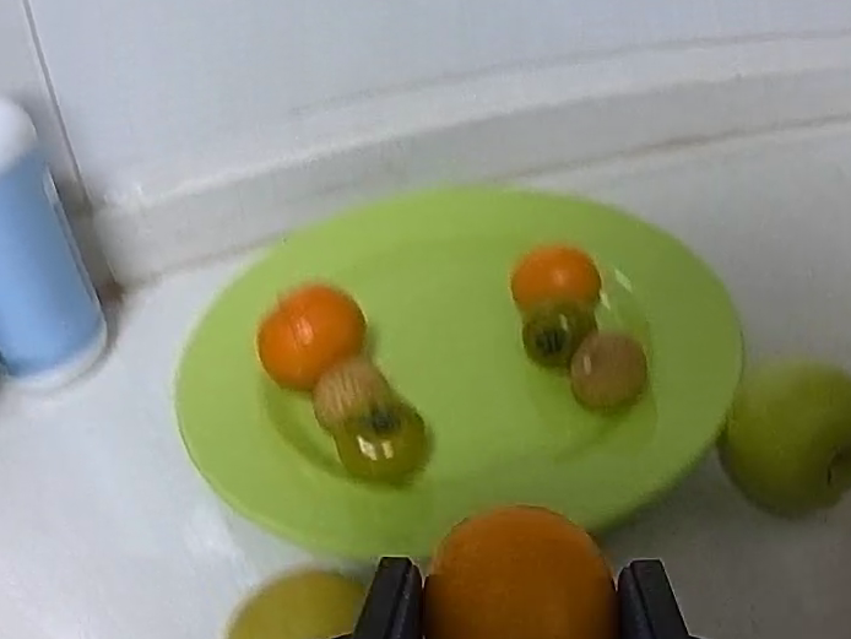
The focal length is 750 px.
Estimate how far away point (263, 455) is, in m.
0.25
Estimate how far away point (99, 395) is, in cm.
30.2
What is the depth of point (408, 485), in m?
0.25
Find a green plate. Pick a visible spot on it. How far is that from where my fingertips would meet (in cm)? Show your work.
Where the fingertips would meet: at (516, 585), depth ≈ 13.1 cm
Green plate: at (428, 261), depth ≈ 34.6 cm
Ahead = object depth − fingertip depth = 34.6 − 13.1 = 21.5 cm
Right of the fingertips ≈ -4.1 cm
Down from the fingertips ≈ -9.4 cm
Total distance = √(ahead² + right² + down²) = √(21.5² + (-4.1)² + (-9.4)²) = 23.8 cm
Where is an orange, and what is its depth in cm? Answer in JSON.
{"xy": [516, 588], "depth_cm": 10.9}
